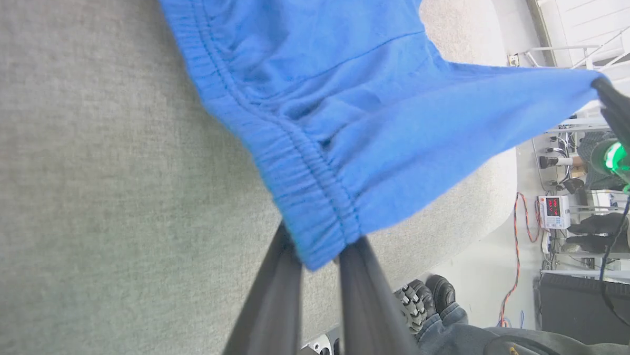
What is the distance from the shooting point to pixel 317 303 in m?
0.182

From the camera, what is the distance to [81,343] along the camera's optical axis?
0.104 metres

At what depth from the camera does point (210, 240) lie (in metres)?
0.132

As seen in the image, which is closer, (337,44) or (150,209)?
(150,209)

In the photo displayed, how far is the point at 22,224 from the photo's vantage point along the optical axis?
88mm

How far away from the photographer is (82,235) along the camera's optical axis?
0.100 meters

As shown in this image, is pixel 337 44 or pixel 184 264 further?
pixel 337 44

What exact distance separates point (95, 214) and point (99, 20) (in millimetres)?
78

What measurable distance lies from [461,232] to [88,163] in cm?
35.6

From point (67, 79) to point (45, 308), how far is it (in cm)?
9.0

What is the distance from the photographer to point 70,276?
0.099 m

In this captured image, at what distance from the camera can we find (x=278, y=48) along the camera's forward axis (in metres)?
0.144

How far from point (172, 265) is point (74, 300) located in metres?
0.038

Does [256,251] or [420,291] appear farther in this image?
[420,291]

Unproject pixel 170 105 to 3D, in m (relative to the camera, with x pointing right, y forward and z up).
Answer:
(-0.066, 0.115, 0.033)

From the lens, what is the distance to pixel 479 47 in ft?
1.137

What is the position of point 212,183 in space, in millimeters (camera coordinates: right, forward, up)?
(-52, 129, -3)
